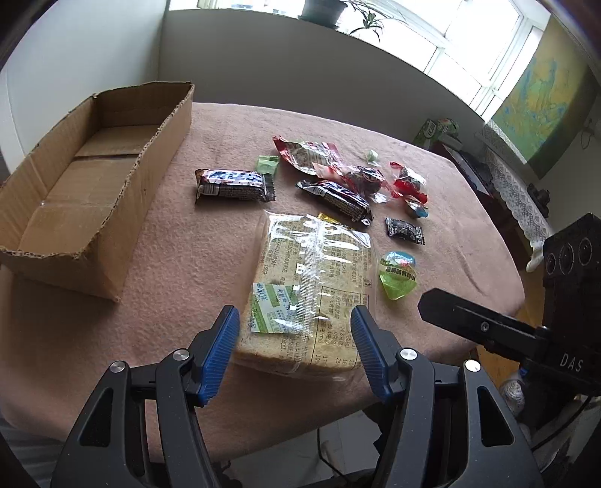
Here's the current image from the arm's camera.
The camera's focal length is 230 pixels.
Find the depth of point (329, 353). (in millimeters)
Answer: 118 millimeters.
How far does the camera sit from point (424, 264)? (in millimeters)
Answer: 236 millimeters.
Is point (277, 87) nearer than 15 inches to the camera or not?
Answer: Nope.
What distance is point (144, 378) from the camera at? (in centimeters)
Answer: 6.1 centimeters.
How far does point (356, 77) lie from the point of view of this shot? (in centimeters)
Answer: 66.1 centimeters.
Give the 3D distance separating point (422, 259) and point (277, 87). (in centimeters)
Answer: 75.2 centimeters.
